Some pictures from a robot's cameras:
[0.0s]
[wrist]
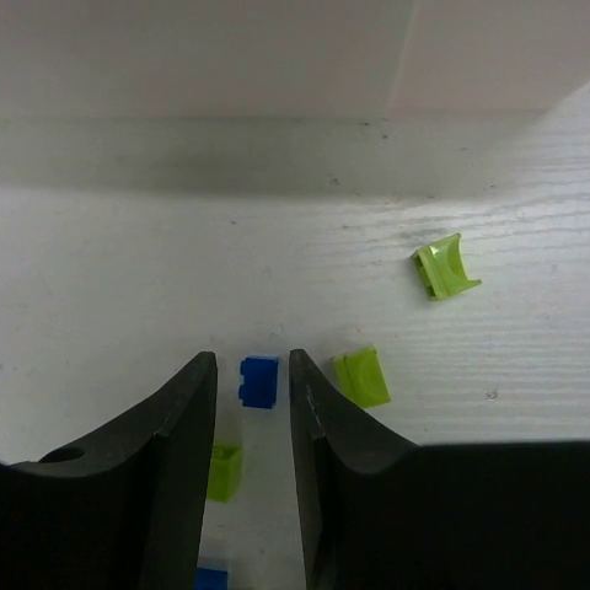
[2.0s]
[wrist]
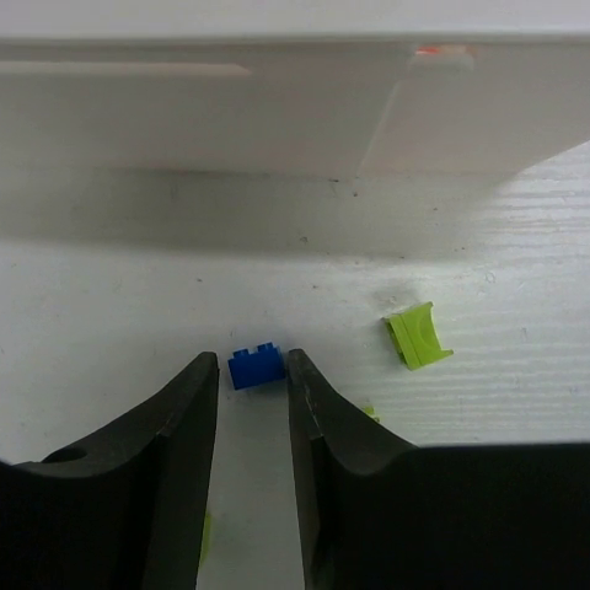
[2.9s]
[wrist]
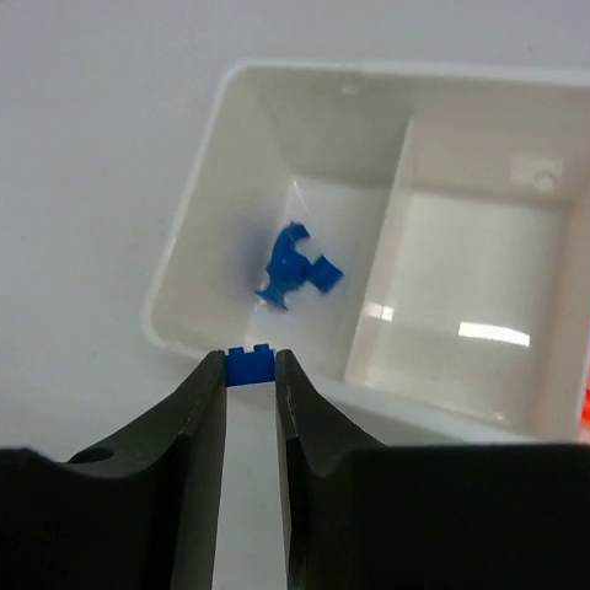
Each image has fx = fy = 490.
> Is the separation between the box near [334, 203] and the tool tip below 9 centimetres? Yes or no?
no
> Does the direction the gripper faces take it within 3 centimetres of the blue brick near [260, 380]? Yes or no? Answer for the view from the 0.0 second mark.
yes
